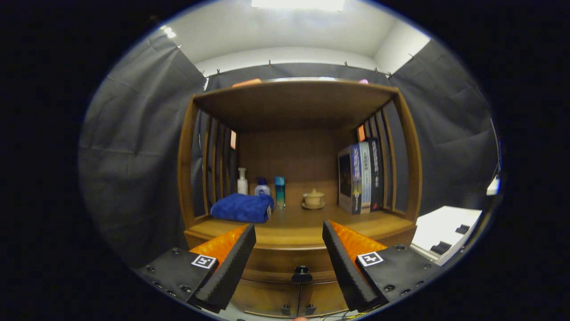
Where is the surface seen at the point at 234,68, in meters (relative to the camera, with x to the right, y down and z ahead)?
(-0.601, -1.225, 1.156)

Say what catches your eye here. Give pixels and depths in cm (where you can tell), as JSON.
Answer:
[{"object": "white table", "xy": [445, 232]}, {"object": "saucer", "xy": [313, 207], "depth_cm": 53.0}, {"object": "blue cap", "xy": [262, 181], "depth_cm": 63.6}, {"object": "folded blue towel", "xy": [242, 207], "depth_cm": 42.9}, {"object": "countertop", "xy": [294, 225], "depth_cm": 37.4}, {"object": "closed drawer", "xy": [289, 263], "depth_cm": 23.6}]

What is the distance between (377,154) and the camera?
0.398 m

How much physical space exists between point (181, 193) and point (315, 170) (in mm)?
525

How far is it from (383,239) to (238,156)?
26.10 inches

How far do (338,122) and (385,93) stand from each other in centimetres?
26.9

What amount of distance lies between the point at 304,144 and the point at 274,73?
103.7 cm

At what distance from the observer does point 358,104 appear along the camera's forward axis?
38.1 cm

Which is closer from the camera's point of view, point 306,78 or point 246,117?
point 306,78

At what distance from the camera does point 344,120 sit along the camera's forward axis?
517mm

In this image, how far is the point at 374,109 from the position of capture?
39.4 centimetres

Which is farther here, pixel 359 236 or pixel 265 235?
pixel 265 235

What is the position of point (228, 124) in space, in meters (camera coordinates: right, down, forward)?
(-0.246, -0.195, 0.536)

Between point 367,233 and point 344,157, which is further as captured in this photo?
point 344,157

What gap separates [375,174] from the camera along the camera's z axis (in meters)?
0.390

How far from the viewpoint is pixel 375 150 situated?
401 millimetres

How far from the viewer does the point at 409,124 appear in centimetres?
24.7

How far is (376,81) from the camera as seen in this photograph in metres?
1.102
